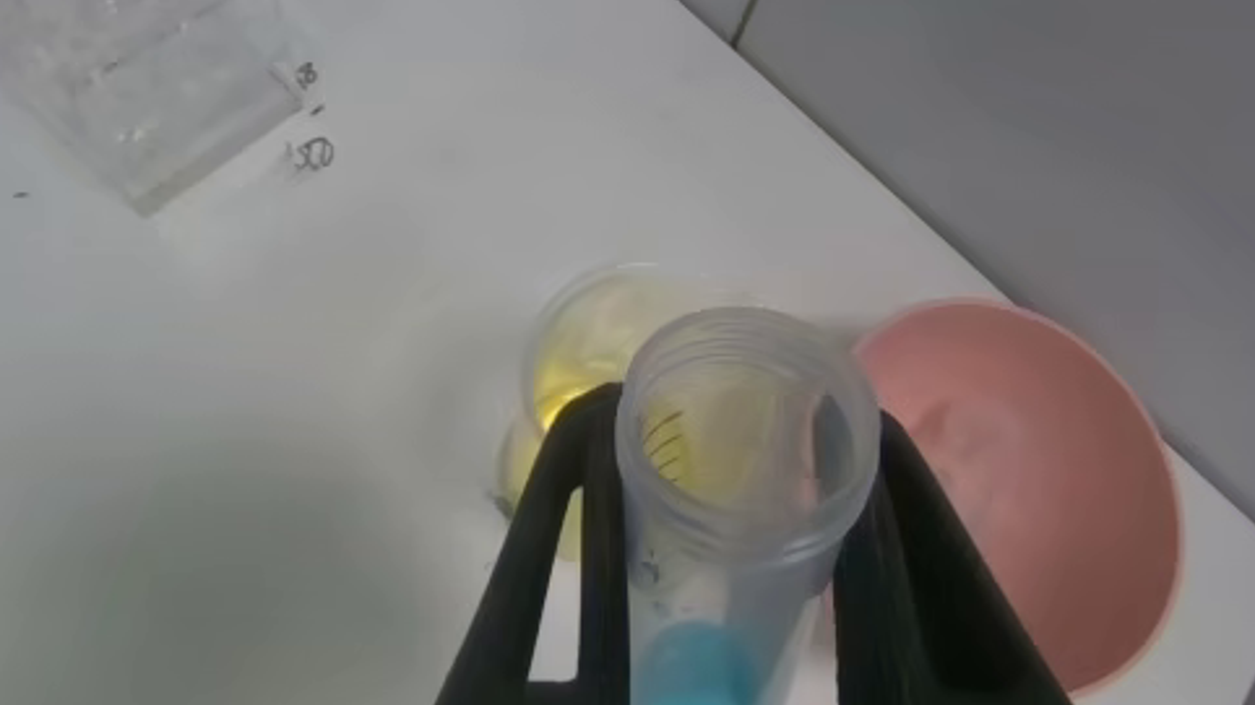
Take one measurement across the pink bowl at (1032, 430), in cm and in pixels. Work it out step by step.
Real size: about 14.2 cm
Edges: (946, 303), (1155, 630)
Apparent size = sqrt((1155 - 946)^2 + (630 - 303)^2) = 388 px
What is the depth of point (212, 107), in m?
0.336
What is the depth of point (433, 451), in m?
0.334
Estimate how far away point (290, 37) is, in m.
0.364
